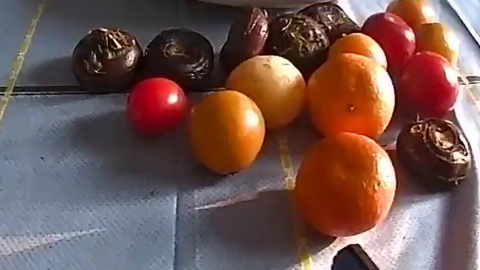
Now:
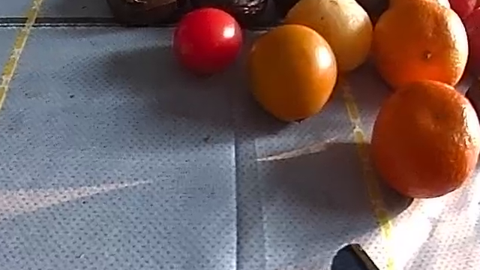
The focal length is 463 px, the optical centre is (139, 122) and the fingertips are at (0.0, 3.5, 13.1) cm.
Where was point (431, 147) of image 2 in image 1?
[341, 193]
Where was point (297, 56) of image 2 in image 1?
[227, 119]
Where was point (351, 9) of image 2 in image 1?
[283, 70]
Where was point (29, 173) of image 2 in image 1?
[6, 224]
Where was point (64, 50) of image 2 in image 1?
[37, 117]
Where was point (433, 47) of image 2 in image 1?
[356, 101]
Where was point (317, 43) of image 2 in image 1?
[246, 107]
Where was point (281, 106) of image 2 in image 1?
[216, 162]
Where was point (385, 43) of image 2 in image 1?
[315, 99]
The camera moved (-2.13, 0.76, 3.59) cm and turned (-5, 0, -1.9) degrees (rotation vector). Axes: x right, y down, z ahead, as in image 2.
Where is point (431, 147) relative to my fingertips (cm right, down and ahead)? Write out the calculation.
Same point in image 1: (341, 193)
Lens distortion: too large to triangulate
Estimated depth ≈ 13.8 cm
Right of the camera ≈ 10.2 cm
Down from the camera ≈ 0.9 cm
From the fingertips = (right, down, depth) - fingertips = (10.2, 0.9, 13.8) - (0.0, 3.5, 13.1) = (10.2, -2.6, 0.7) cm
Between the fingers? no
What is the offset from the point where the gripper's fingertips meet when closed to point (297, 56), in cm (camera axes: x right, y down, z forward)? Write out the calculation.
Same point in image 1: (227, 119)
Lens distortion: too large to triangulate
Estimated depth ≈ 16.7 cm
Right of the camera ≈ 6.0 cm
Down from the camera ≈ -2.5 cm
From the fingertips = (right, down, depth) - fingertips = (6.0, -2.5, 16.7) - (0.0, 3.5, 13.1) = (6.0, -6.0, 3.6) cm
Between the fingers? no
